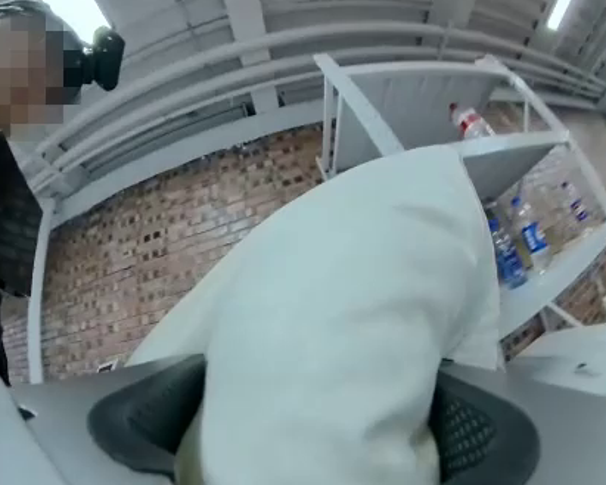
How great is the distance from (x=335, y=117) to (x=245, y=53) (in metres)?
0.731

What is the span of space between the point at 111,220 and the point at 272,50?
5.465 feet

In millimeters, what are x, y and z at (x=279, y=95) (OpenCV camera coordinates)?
(-195, -1240, 1672)

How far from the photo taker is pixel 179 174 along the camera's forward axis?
1357mm

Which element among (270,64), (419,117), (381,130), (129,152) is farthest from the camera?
(129,152)

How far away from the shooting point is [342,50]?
1.198 metres

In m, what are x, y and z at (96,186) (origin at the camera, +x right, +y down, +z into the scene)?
(-1.684, -0.471, 1.400)

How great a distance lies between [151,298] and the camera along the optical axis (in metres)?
1.055

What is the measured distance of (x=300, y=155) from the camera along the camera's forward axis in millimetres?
1343

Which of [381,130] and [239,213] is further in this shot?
[239,213]

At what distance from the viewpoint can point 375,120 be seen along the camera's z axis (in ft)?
1.825

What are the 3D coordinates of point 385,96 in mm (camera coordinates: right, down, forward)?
(340, -603, 796)

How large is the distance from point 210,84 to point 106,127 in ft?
2.575

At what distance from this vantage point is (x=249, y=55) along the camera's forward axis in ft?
3.615

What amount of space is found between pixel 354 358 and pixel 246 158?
1470 millimetres

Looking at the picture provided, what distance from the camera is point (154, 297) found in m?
1.058

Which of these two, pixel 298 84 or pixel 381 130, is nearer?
pixel 381 130

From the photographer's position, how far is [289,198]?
1.230 meters

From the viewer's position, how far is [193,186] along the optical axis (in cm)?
131.0

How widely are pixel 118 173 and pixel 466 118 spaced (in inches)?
88.43

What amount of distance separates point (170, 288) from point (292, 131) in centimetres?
123.8

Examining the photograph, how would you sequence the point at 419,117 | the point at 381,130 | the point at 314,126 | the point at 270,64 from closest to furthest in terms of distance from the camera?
the point at 381,130
the point at 419,117
the point at 270,64
the point at 314,126

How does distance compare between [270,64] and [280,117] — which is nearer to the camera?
[270,64]
